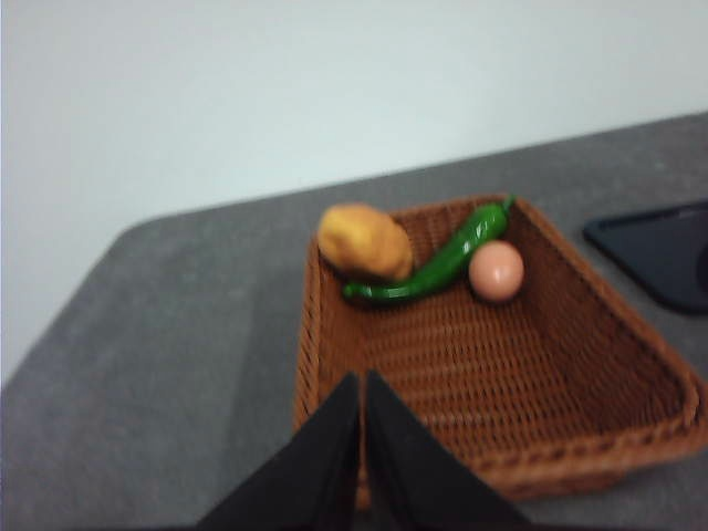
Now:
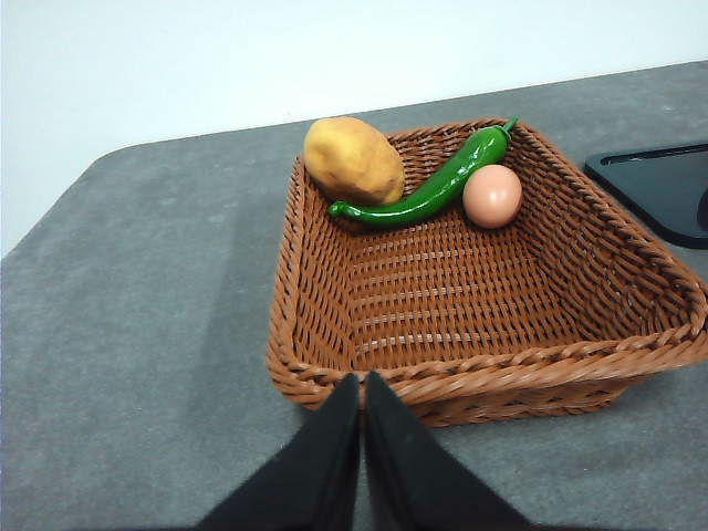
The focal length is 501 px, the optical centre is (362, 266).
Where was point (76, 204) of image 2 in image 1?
[103, 281]
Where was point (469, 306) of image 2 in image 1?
[479, 384]
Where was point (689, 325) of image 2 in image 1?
[682, 416]
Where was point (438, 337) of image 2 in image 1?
[451, 418]
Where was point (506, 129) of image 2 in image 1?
[505, 207]
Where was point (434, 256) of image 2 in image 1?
[443, 331]
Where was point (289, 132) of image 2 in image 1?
[301, 200]
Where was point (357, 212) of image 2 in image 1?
[370, 293]
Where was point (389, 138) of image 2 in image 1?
[397, 218]
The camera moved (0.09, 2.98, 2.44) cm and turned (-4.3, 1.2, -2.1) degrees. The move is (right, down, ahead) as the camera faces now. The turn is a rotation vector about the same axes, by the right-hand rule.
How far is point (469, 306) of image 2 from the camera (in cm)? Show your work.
Match in image 1: (479, 384)
Lens distortion: small
With the camera's turn undone = (479, 384) rotated by (4.3, -1.2, 2.1) degrees = (463, 348)
Disparity in y = 348 − 306 = 42 px
Pixels from centre = 348 − 266 = 82 px
Depth = (focal length × move down − pixels from centre × move ahead) ÷ disparity = (501 × 2.98 − 82 × 2.44) ÷ 42 = (1492.98 − 200.08) ÷ 42 = 1292.9 ÷ 42 = 30.8 cm
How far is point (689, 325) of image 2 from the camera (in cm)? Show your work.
Match in image 1: (682, 416)
Lens distortion: small
With the camera's turn undone = (682, 416) rotated by (4.3, -1.2, 2.1) degrees = (656, 385)
Disparity in y = 385 − 325 = 60 px
Pixels from centre = 385 − 266 = 119 px
Depth = (focal length × move down − pixels from centre × move ahead) ÷ disparity = (501 × 2.98 − 119 × 2.44) ÷ 60 = (1492.98 − 290.36) ÷ 60 = 1202.62 ÷ 60 = 20.0 cm
